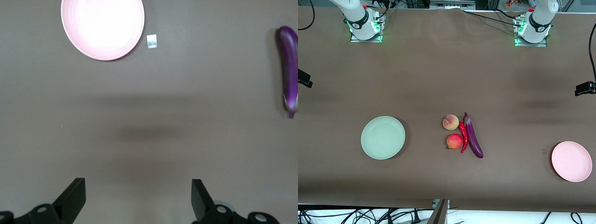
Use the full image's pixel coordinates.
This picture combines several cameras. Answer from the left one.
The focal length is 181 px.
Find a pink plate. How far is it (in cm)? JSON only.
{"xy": [103, 25], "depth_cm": 44.9}
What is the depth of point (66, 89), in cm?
49.5
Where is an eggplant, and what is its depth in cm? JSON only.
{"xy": [289, 70], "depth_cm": 46.1}
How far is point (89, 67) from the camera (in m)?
0.48
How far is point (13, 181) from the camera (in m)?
0.57
